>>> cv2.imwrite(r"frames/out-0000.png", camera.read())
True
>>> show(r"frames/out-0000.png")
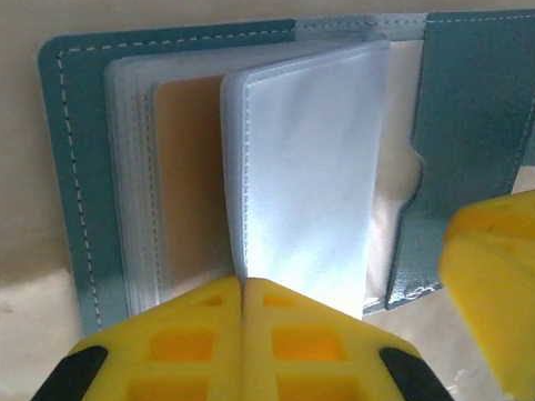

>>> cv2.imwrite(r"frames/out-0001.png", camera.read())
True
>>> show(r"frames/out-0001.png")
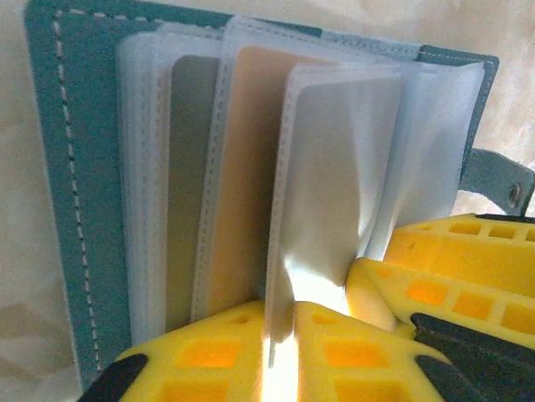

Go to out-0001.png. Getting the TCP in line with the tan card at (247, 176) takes 7 millimeters to the left and 40 millimeters up.
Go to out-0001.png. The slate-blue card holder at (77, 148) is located 64 millimeters from the end effector's fingertips.
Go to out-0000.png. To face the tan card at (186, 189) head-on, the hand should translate 12 millimeters to the left and 23 millimeters up.
